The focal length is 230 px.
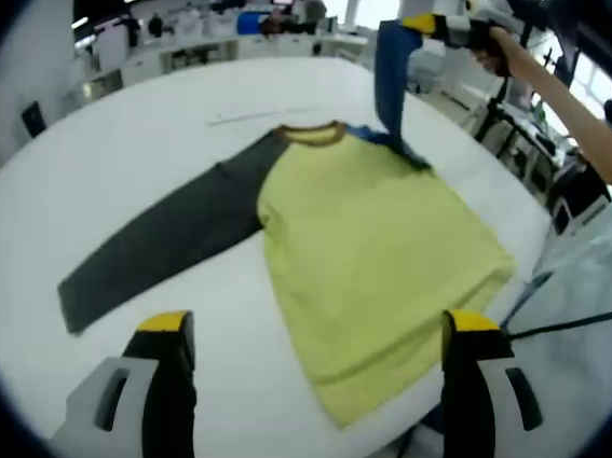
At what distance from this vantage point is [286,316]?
210 mm

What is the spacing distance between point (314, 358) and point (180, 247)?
18.9cm

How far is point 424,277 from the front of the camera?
0.245m

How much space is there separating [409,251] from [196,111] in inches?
20.72

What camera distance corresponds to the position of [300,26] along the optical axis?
1.737 metres

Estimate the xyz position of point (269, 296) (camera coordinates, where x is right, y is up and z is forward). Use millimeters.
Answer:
(-37, -68, 222)

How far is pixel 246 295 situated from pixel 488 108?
3.274ft

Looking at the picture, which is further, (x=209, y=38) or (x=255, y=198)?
(x=209, y=38)

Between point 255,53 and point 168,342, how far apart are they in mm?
2422

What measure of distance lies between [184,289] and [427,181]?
0.403 metres

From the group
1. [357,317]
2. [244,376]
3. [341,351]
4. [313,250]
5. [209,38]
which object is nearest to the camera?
[244,376]

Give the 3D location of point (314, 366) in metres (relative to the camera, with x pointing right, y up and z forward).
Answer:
(0.006, -0.126, 0.181)

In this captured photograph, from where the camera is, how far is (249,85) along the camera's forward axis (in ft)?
1.853

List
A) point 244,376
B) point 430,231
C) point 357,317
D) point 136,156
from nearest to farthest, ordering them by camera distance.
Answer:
point 244,376
point 357,317
point 430,231
point 136,156

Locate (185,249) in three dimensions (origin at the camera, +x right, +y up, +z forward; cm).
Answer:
(-14.0, -2.5, 23.9)

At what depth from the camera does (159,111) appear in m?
0.450

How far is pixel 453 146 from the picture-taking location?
1.590 ft

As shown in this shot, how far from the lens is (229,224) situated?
0.266 m

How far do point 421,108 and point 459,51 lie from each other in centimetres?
439.5

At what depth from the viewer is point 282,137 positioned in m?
0.382

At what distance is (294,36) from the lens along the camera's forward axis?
5.557 feet

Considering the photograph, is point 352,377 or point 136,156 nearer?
point 352,377

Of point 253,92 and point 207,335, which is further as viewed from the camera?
point 253,92
